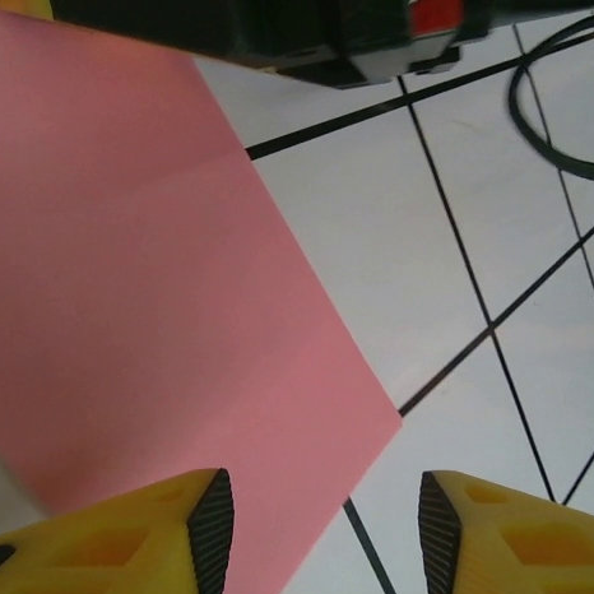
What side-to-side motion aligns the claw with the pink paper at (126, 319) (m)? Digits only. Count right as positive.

-0.049

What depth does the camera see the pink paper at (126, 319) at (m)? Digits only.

0.124

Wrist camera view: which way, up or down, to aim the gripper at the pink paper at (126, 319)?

up

